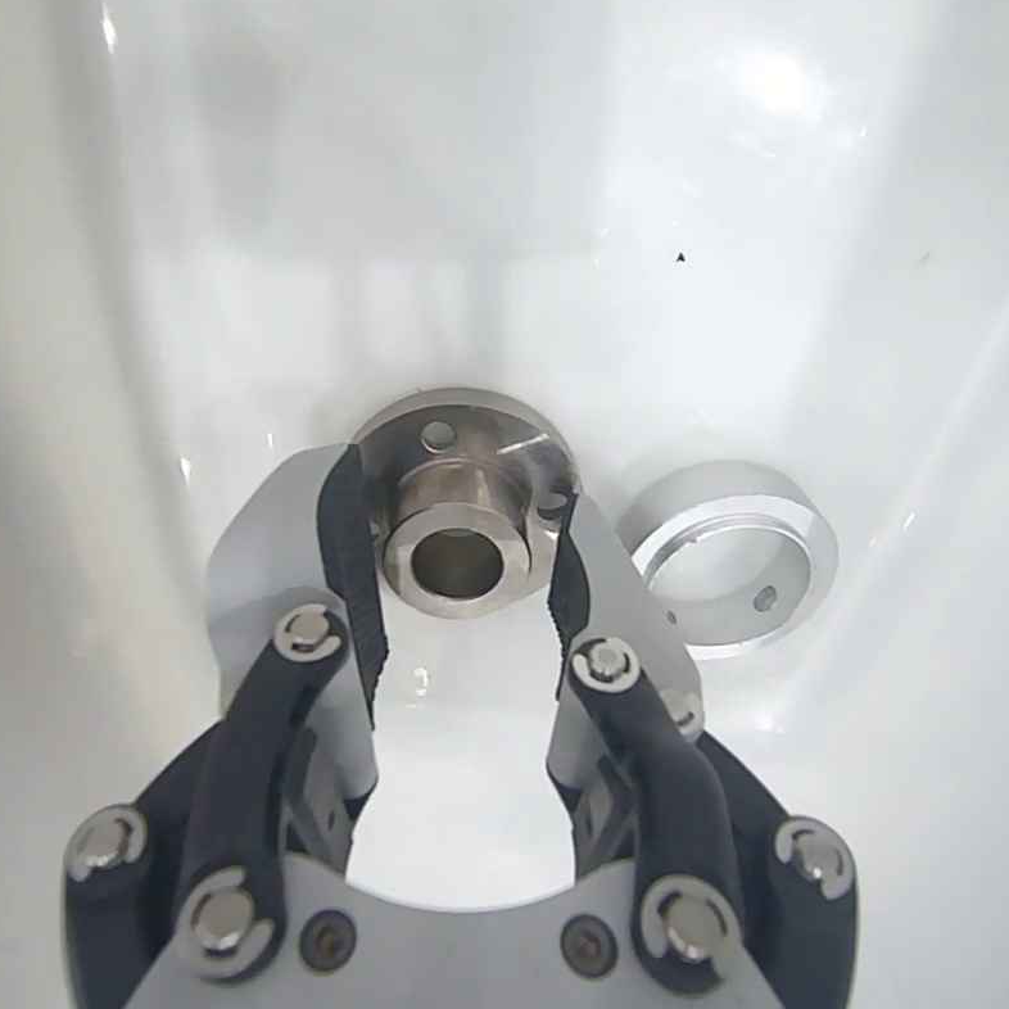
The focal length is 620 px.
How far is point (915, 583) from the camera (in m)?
0.15
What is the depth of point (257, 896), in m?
0.06
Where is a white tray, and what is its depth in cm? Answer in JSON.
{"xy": [39, 211], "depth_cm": 10.7}
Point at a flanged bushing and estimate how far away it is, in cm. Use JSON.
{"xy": [460, 562], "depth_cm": 12.5}
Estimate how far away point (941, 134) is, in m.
0.10
